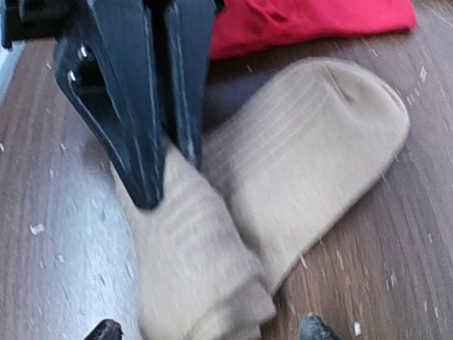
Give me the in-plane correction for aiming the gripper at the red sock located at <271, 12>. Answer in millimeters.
40 millimetres to the right and 94 millimetres up to line up with the red sock located at <271, 12>.
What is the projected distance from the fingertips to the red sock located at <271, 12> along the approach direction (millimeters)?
That'd be 151 millimetres.
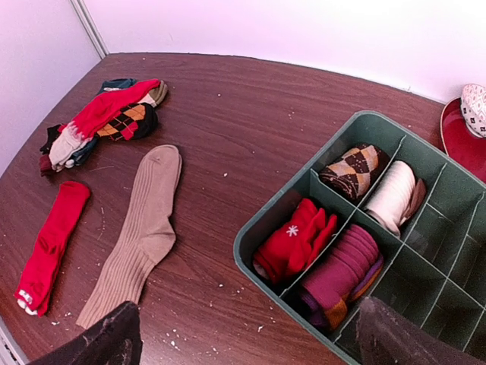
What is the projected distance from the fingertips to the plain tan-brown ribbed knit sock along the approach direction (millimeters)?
That'd be 199 millimetres.
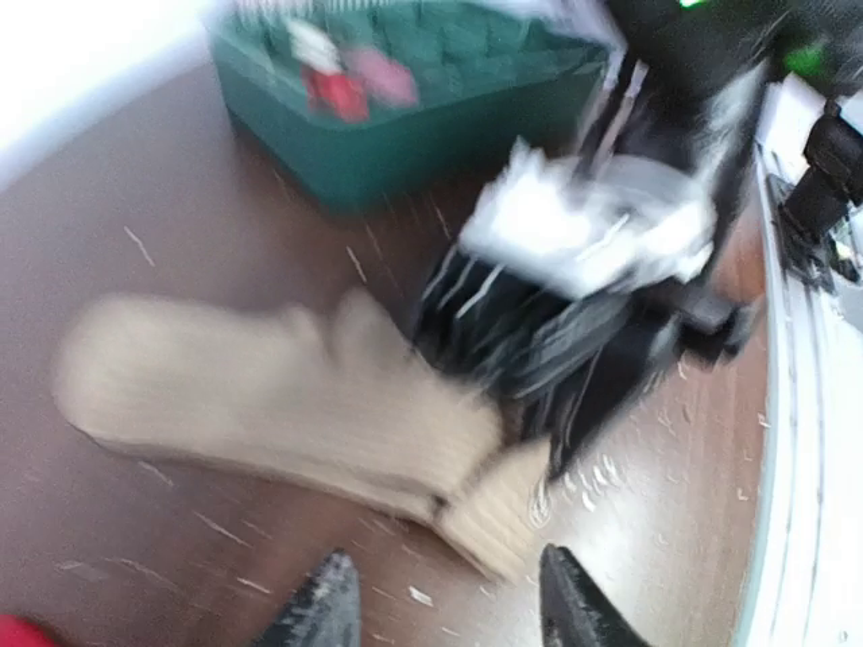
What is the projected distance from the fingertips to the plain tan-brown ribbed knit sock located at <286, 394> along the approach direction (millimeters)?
That'd be 118 millimetres.
